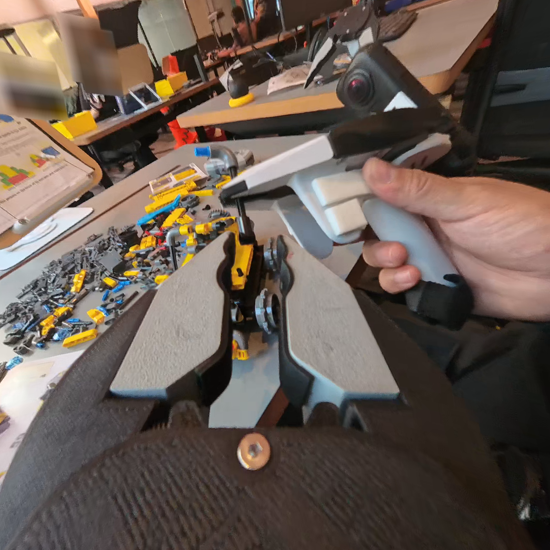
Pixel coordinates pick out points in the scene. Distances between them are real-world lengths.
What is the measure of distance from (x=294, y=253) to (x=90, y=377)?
0.262 feet

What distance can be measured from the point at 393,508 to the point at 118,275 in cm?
41.3

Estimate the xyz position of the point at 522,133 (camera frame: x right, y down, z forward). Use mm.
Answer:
(733, -426, 842)

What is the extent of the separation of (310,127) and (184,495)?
2.452ft

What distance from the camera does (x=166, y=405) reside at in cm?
6.3

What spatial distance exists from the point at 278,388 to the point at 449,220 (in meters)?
0.162

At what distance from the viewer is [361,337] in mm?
80

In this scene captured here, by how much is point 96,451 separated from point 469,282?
0.193 meters

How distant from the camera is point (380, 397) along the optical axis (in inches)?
2.60

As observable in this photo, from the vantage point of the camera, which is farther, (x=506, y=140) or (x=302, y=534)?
(x=506, y=140)

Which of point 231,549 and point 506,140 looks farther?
point 506,140

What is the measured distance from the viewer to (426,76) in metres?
0.451

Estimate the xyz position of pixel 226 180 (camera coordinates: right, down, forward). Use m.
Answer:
(-0.102, -0.192, 0.534)

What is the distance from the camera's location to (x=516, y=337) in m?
0.272

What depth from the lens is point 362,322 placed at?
0.276ft

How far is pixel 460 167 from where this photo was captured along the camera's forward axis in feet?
0.644

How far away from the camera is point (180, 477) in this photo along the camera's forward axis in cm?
4.7

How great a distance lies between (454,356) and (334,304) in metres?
0.277

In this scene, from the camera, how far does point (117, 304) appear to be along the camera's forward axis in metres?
0.329

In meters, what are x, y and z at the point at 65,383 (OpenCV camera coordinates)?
(-0.050, 0.026, 0.063)

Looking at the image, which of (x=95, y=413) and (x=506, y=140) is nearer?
(x=95, y=413)
